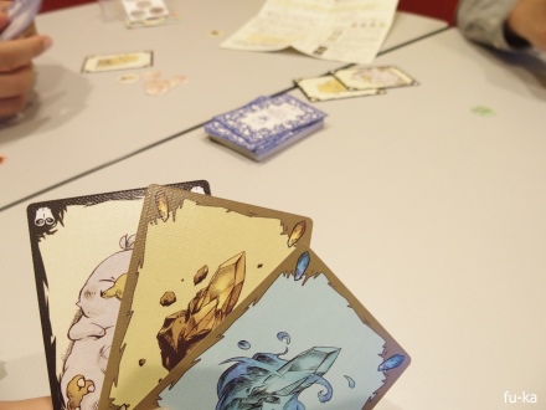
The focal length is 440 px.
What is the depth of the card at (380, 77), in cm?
52.2
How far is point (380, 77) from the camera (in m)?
0.522
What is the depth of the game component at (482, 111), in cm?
44.7
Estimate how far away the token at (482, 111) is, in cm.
44.7
